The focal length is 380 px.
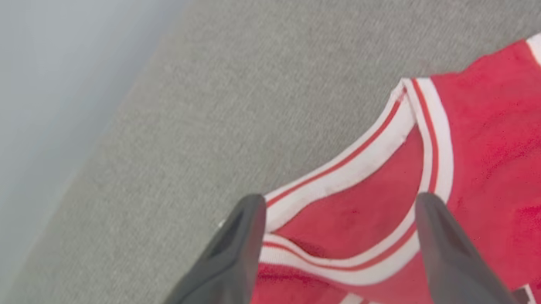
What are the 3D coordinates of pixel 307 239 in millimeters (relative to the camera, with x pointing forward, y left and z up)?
(219, -21, -51)

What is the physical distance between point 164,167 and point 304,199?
0.377ft

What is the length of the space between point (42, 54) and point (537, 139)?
454 millimetres

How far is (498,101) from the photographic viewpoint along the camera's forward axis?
0.628ft

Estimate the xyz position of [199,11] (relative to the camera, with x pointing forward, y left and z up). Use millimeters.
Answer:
(339, 56, 116)

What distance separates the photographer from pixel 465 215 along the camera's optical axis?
0.556 feet

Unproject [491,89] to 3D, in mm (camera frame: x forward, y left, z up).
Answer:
(198, -125, 37)

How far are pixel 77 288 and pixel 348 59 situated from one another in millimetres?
256

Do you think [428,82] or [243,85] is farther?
[243,85]

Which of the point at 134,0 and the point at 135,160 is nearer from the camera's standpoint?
the point at 135,160

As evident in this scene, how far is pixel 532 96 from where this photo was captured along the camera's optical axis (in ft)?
0.593

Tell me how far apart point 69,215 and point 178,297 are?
29.1cm

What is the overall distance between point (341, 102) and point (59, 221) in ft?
0.809

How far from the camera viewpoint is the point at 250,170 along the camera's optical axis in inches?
10.45

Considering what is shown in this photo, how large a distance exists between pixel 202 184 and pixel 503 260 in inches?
7.83

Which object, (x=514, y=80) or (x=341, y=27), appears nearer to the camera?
(x=514, y=80)

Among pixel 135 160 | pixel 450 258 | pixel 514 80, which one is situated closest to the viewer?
pixel 450 258

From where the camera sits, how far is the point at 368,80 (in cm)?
25.0

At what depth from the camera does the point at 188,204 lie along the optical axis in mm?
279

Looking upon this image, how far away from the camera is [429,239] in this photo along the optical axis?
83mm

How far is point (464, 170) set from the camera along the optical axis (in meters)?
0.183

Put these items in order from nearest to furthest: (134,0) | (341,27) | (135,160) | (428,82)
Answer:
(428,82) < (341,27) < (135,160) < (134,0)

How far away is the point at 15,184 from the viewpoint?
18.78 inches
